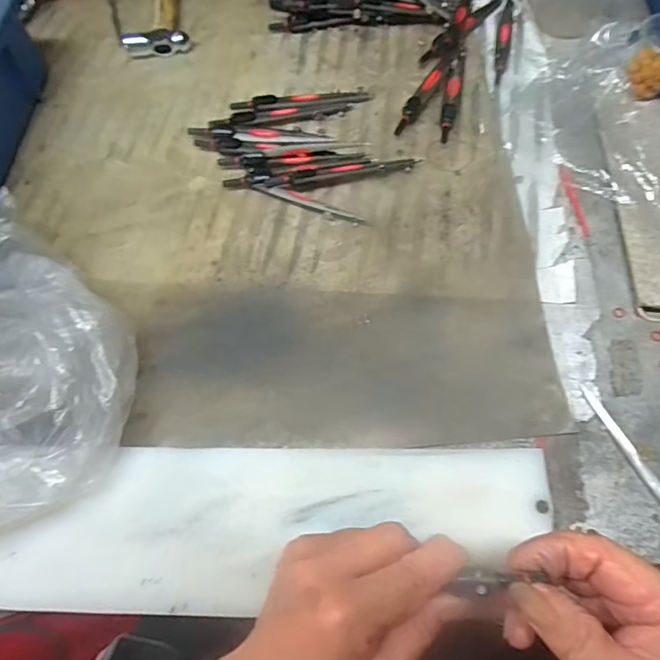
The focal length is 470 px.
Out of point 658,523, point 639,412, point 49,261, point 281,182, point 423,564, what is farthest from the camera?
point 281,182

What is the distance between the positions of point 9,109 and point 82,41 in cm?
13.0

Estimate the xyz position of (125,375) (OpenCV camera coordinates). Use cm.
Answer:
(-13.5, 3.0, 31.9)

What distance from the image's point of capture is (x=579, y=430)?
0.301 meters

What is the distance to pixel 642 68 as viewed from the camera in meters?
0.390

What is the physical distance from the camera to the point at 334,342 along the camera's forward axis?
0.342 meters

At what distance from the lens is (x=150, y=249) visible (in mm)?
394

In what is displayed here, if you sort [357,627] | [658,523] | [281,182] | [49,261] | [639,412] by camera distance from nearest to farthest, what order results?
1. [357,627]
2. [658,523]
3. [639,412]
4. [49,261]
5. [281,182]

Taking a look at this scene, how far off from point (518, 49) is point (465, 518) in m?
0.438

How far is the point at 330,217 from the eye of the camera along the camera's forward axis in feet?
1.269

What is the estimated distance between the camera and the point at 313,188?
15.86 inches

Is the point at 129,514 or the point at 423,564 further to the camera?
the point at 129,514

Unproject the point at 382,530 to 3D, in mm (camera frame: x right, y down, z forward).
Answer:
(25, 96, 224)

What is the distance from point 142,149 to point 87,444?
279 mm

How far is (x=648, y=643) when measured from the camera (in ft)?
0.578

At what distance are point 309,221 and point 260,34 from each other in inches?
9.58

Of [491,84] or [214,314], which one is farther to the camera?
[491,84]

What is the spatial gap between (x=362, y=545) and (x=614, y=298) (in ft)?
0.847

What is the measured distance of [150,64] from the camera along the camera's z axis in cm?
48.5

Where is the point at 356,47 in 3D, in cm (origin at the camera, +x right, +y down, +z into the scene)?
(2.7, -28.5, 47.3)

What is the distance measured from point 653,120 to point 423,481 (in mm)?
379

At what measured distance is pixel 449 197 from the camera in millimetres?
388

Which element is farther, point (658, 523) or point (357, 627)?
point (658, 523)
